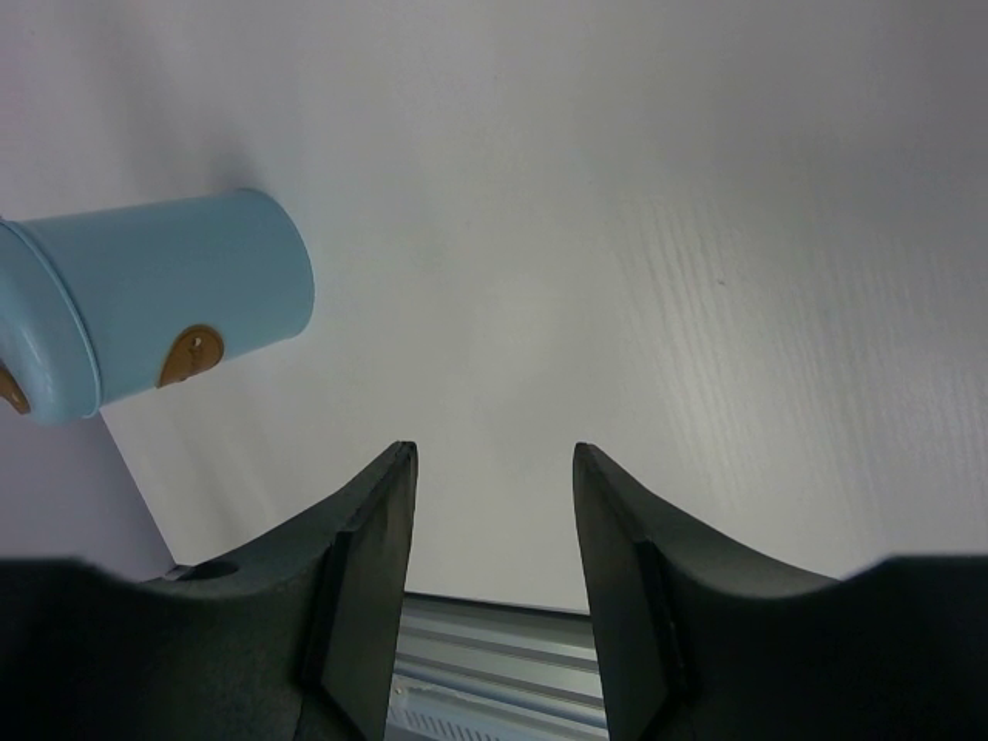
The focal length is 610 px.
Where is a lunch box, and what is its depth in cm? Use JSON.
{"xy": [172, 309], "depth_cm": 31.7}
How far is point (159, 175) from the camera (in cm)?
45.3
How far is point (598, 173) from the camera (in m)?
0.26
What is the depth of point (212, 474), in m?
0.59
